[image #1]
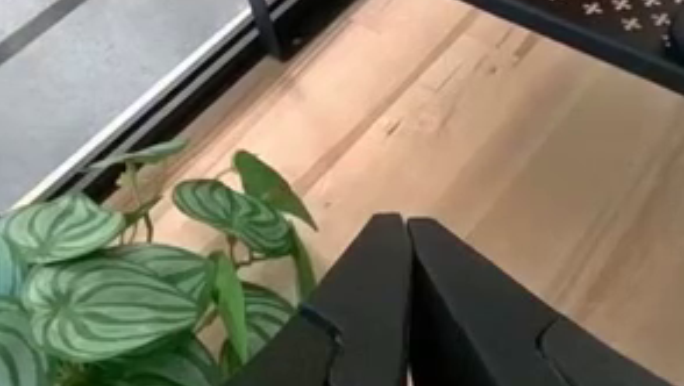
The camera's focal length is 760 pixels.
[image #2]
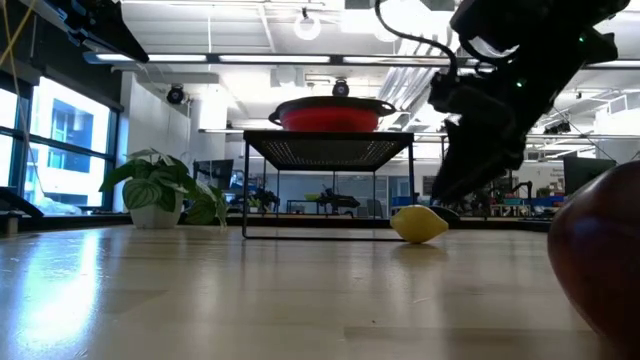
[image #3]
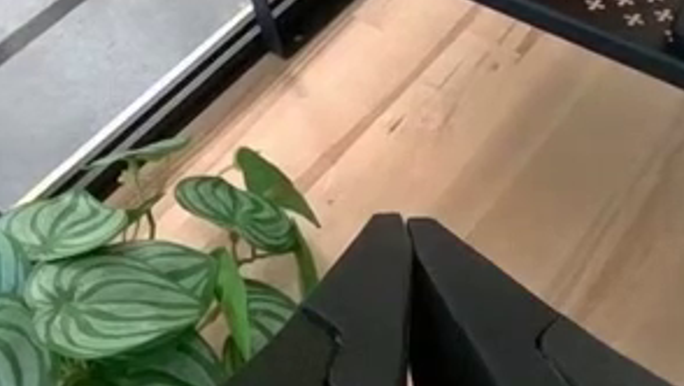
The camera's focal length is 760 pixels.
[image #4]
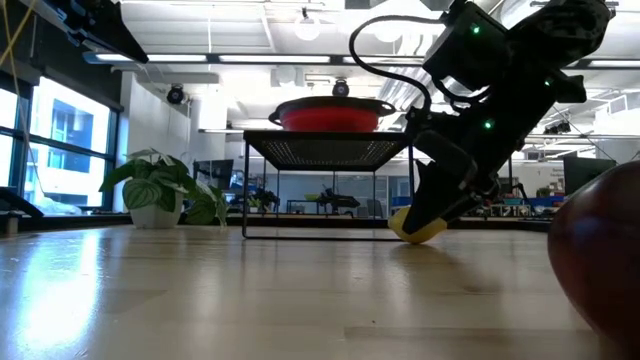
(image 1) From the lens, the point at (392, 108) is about forty-five centimetres away.
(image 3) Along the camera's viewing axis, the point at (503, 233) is thirty-nine centimetres out.
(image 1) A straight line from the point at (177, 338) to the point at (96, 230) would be five centimetres long.
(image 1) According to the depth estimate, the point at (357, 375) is six centimetres from the camera.
